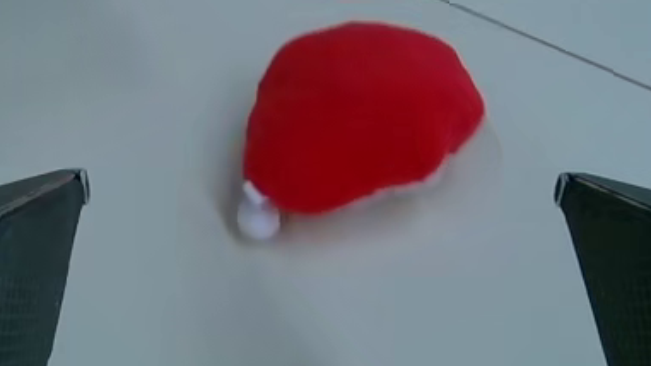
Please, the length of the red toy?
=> Looks like 7 cm.
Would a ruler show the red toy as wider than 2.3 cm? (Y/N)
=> Y
